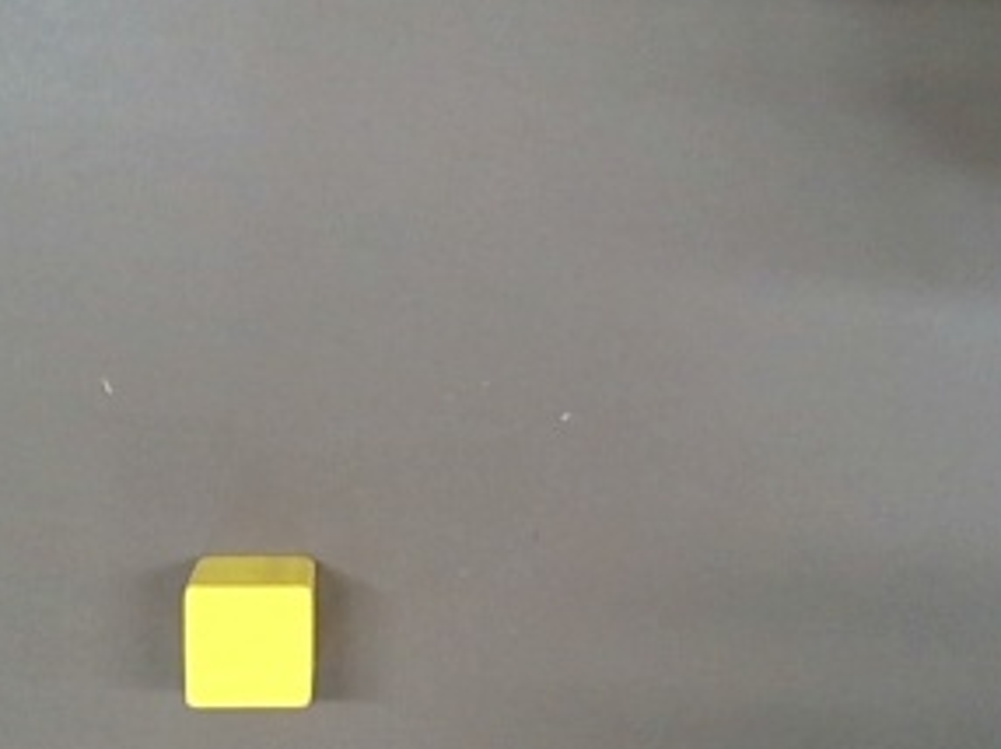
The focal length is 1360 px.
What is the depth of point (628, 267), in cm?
55.6
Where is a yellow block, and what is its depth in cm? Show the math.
Location: (250, 607)
Edge pixels: (187, 633), (313, 633)
Size in the image = 313 - 187 = 126 px
Real size ≈ 4.9 cm
Distance = focal length · real size / size in the image = 1360 · 4.9 / 126 = 52.9 cm
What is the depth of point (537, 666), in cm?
57.9
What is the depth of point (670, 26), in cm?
54.4
